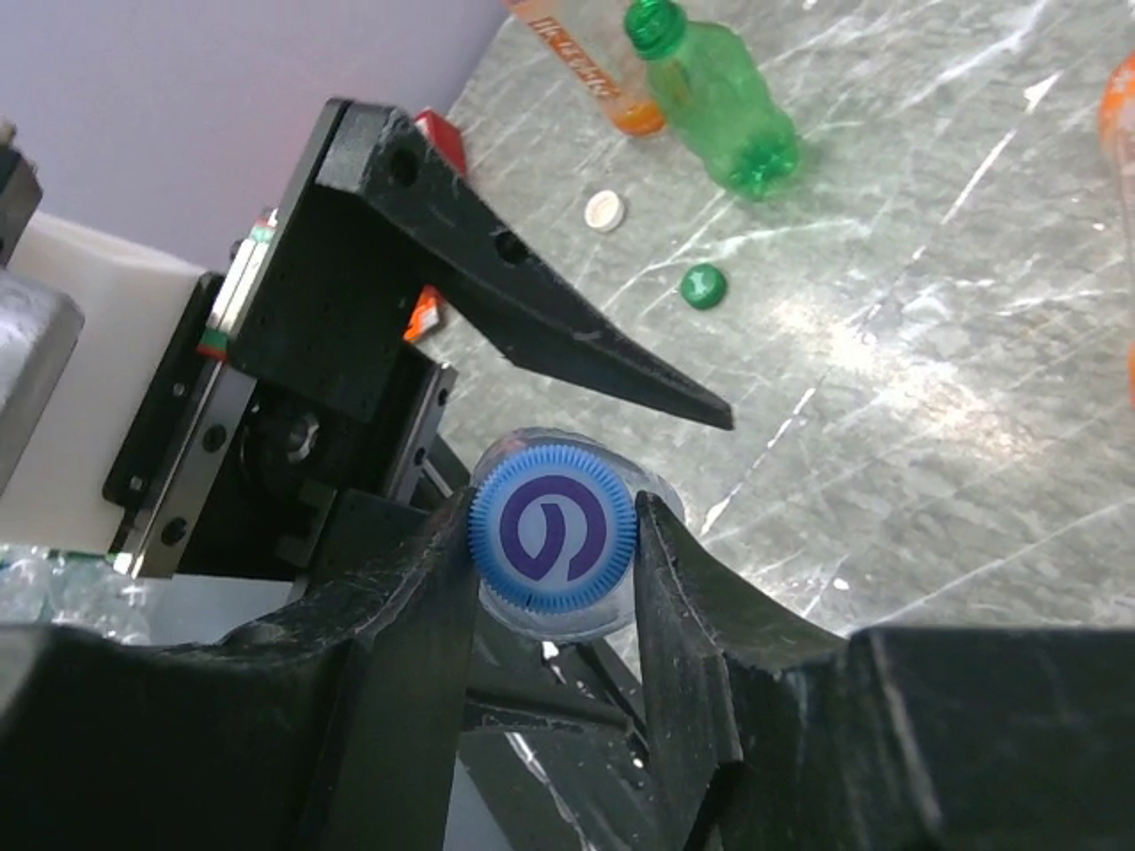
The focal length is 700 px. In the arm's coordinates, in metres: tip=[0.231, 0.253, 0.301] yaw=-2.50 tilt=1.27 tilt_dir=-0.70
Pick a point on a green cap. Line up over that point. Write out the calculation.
Green cap: at (703, 288)
Going straight down, the gripper lands at: (899, 592)
Offset right in the picture ~ -0.095 m
Offset up in the picture ~ 0.203 m
Picture right, in the arm's axes = (cos(yaw), sin(yaw)) = (cos(-2.50), sin(-2.50)) = (-0.801, -0.598)
Picture up, in the arm's axes = (-sin(yaw), cos(yaw)) = (0.598, -0.801)
Move = offset right * picture right + offset up * picture up = -0.095 * (-0.801, -0.598) + 0.203 * (0.598, -0.801) = (0.197, -0.106) m
Target = tip + move = (0.231, 0.253) + (0.197, -0.106) = (0.428, 0.147) m
Distance to move = sqrt(0.197**2 + (-0.106)**2) = 0.224 m
Lined up before moving (within 0.02 m)? 0.224 >= 0.02, so no
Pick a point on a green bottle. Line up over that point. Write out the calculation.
Green bottle: at (706, 84)
Going straight down, the gripper lands at: (899, 592)
Offset right in the picture ~ -0.037 m
Offset up in the picture ~ 0.267 m
Picture right, in the arm's axes = (cos(yaw), sin(yaw)) = (cos(-2.50), sin(-2.50)) = (-0.801, -0.598)
Picture up, in the arm's axes = (-sin(yaw), cos(yaw)) = (0.598, -0.801)
Move = offset right * picture right + offset up * picture up = -0.037 * (-0.801, -0.598) + 0.267 * (0.598, -0.801) = (0.189, -0.192) m
Target = tip + move = (0.231, 0.253) + (0.189, -0.192) = (0.420, 0.061) m
Distance to move = sqrt(0.189**2 + (-0.192)**2) = 0.269 m
Lined up before moving (within 0.02 m)? 0.269 >= 0.02, so no
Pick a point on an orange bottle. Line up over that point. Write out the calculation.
Orange bottle: at (580, 31)
Going straight down, the gripper lands at: (899, 592)
Offset right in the picture ~ -0.116 m
Offset up in the picture ~ 0.348 m
Picture right, in the arm's axes = (cos(yaw), sin(yaw)) = (cos(-2.50), sin(-2.50)) = (-0.801, -0.598)
Picture up, in the arm's axes = (-sin(yaw), cos(yaw)) = (0.598, -0.801)
Move = offset right * picture right + offset up * picture up = -0.116 * (-0.801, -0.598) + 0.348 * (0.598, -0.801) = (0.301, -0.209) m
Target = tip + move = (0.231, 0.253) + (0.301, -0.209) = (0.532, 0.044) m
Distance to move = sqrt(0.301**2 + (-0.209)**2) = 0.366 m
Lined up before moving (within 0.02 m)? 0.366 >= 0.02, so no
